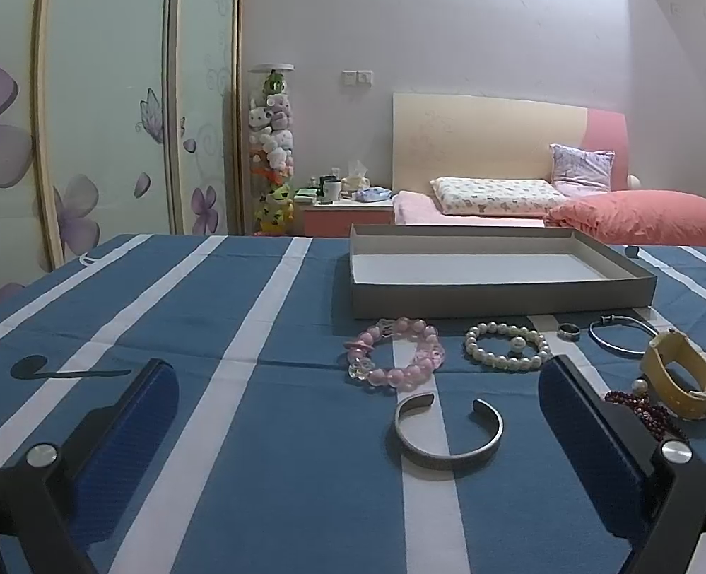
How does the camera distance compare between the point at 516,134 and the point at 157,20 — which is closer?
the point at 157,20

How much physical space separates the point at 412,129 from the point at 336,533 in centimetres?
229.3

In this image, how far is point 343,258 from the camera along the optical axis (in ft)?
1.798

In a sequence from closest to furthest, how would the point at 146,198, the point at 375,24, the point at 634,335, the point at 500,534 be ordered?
the point at 500,534, the point at 634,335, the point at 146,198, the point at 375,24

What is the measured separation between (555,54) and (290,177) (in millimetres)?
1715

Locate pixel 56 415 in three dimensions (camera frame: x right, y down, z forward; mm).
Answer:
(-199, 92, 234)

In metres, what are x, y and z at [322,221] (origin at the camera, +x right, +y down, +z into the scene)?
(-0.152, -0.325, 2.150)

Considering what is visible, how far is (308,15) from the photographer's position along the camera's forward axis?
2068mm

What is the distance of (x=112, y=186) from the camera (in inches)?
45.99

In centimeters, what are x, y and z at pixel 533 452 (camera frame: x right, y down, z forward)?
(10.3, 9.8, 22.4)

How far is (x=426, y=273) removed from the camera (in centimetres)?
49.7

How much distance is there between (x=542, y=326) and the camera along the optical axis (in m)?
0.370

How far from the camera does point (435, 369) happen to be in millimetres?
314

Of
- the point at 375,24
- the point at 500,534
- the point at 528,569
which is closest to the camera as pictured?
the point at 528,569

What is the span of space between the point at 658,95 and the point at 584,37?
2.158ft

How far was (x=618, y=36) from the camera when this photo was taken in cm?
199.7

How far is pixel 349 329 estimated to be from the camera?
0.373 m

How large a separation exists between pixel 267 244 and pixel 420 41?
2047 mm

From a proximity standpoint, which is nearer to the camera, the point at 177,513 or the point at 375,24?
the point at 177,513

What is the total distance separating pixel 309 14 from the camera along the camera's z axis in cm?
206.8

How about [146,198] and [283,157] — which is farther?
[283,157]

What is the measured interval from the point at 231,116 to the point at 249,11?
63.8cm

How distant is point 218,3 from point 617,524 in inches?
92.73
